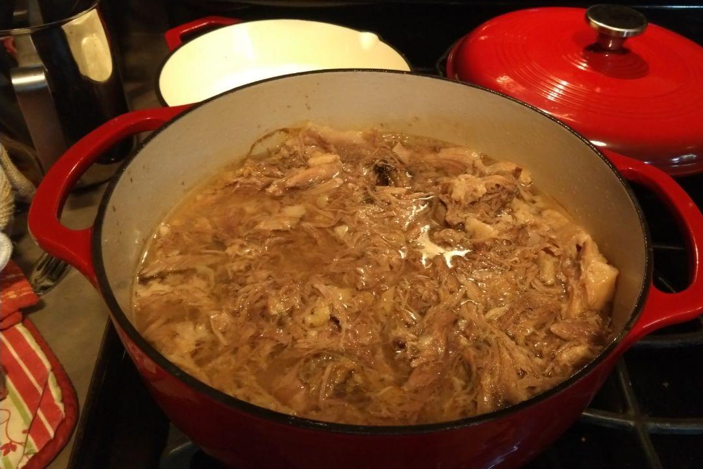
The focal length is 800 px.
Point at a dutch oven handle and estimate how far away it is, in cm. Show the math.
Pixel: (695, 249)
Edges: (662, 171), (683, 321)
Apparent size = sqrt((683 - 662)**2 + (321 - 171)**2) = 151 px
Real size ~ 8.5 cm
Distance from the camera = focal length * real size / apparent size = 800 * 8.5 / 151 = 45.0 cm
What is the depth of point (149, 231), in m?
0.528
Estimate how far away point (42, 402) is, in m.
0.493
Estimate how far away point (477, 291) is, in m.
0.505
